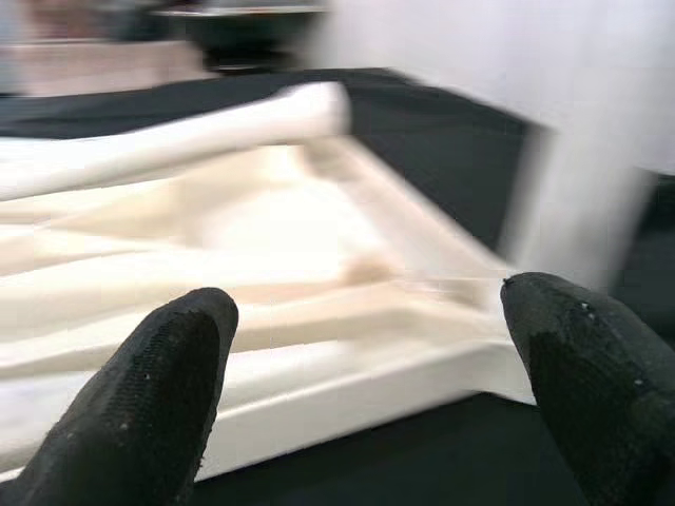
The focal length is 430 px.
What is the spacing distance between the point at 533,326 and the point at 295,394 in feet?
0.284

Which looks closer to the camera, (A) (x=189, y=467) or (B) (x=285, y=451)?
(A) (x=189, y=467)

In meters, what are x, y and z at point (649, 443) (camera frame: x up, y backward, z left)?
(-0.026, -0.059, -0.043)

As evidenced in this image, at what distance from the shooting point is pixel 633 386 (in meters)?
0.061

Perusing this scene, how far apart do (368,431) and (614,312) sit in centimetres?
11.7

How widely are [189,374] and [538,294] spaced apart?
6.7cm

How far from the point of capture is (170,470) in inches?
2.56

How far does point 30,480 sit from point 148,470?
0.045 feet

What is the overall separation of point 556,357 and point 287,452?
0.109 m

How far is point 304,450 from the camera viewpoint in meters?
0.157

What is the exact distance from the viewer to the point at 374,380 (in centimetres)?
15.6

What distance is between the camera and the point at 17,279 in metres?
0.195

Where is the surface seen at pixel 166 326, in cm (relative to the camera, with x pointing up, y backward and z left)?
(-1.2, -7.4, 3.0)

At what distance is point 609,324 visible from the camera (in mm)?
69

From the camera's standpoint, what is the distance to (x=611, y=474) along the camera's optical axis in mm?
65

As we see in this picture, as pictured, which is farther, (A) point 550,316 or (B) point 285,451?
(B) point 285,451

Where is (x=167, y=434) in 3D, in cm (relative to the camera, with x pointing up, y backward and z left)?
(-2.7, -6.5, 2.6)

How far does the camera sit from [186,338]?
0.074 meters

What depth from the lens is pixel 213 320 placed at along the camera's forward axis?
0.084 m

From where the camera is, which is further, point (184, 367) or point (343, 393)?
point (343, 393)

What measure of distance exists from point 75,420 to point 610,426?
0.078 meters
